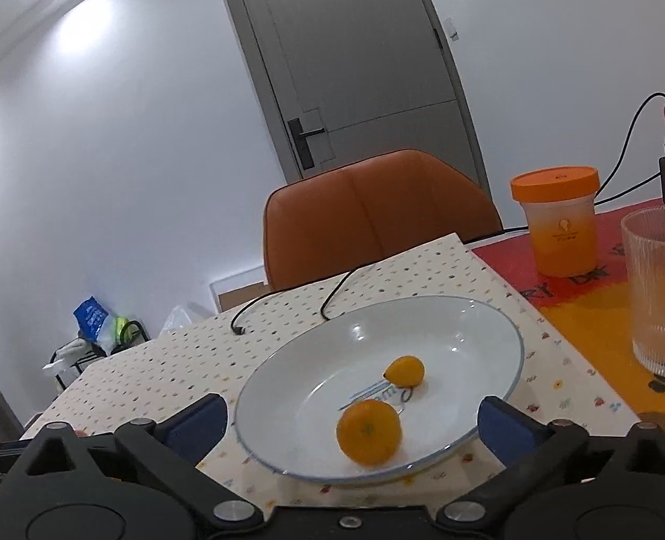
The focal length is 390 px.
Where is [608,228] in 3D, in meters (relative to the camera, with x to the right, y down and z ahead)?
(0.382, -0.066, 0.449)

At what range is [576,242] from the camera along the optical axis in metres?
0.352

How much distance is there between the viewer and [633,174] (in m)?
0.708

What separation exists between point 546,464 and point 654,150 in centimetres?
89.2

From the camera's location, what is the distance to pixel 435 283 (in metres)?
0.466

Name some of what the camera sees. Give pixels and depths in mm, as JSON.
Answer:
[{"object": "bigger orange", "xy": [369, 430], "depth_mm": 212}, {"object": "small kumquat", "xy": [406, 370], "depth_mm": 274}, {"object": "white plate", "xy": [319, 357], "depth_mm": 336}, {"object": "orange-lidded jar", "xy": [558, 220], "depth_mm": 351}]

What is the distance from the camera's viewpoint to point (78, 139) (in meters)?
1.667

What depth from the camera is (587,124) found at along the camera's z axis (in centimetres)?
82.5

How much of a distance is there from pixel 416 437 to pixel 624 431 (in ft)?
0.428

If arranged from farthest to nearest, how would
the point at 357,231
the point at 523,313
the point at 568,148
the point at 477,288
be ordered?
1. the point at 568,148
2. the point at 357,231
3. the point at 477,288
4. the point at 523,313

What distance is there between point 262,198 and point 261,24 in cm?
83.8

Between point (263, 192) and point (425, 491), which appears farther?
point (263, 192)

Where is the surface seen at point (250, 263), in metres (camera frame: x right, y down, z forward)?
(-0.393, -0.033, 1.854)

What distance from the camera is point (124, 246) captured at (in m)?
1.824

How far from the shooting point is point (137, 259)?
184.4cm

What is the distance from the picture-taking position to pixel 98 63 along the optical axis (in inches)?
61.34

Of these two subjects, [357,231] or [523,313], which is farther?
[357,231]

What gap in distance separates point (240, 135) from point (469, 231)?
1.287 m
